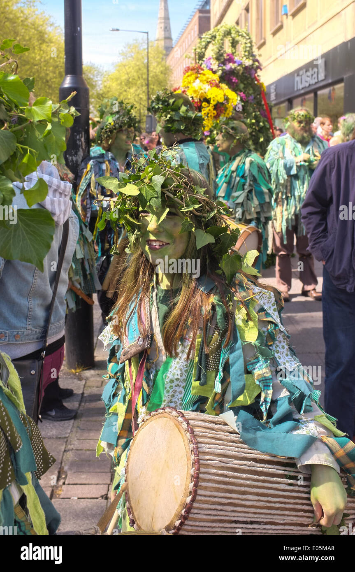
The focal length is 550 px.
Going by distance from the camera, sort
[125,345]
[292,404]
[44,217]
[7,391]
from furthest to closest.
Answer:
[125,345]
[292,404]
[7,391]
[44,217]

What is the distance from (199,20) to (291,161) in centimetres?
5284

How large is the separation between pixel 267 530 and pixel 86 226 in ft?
11.5

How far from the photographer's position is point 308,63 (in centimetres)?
1614

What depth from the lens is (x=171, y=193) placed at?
2064 millimetres

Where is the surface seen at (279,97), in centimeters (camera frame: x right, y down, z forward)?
(370, -682, 1992)

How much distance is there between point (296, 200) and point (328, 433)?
226 inches

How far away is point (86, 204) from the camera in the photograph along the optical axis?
5113 mm

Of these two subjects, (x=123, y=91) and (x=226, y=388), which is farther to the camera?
(x=123, y=91)

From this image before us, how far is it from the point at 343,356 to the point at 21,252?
2.71m

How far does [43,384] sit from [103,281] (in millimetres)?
2255

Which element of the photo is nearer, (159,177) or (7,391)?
(7,391)

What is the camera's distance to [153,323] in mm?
2154

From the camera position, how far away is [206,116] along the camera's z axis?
6.61 meters

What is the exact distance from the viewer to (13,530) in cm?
150

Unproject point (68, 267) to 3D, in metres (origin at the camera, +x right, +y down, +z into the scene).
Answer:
(-0.57, -0.10, 2.90)

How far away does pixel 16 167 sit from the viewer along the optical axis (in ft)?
3.91

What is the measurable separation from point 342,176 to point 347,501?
2.23m

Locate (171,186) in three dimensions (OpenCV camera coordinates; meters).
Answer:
(-0.02, -0.37, 2.05)

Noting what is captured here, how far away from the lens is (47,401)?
423 cm

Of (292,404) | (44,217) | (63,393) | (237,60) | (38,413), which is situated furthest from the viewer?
(237,60)

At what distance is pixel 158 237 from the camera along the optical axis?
2055 mm

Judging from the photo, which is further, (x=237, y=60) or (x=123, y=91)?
(x=123, y=91)
